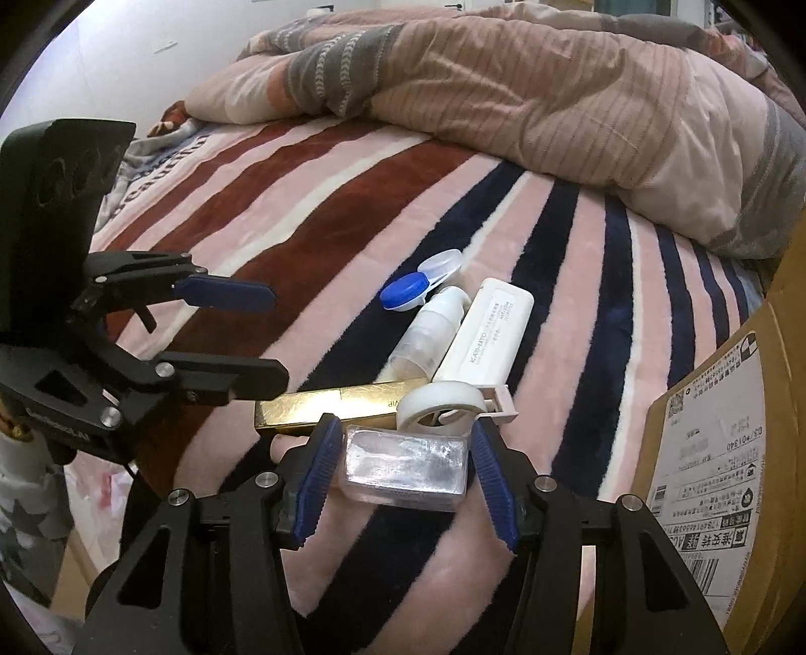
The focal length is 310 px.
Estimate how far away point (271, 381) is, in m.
0.11
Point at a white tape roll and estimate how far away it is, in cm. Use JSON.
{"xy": [438, 396], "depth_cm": 12.6}
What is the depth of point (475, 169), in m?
0.30
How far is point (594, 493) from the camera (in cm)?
12.6
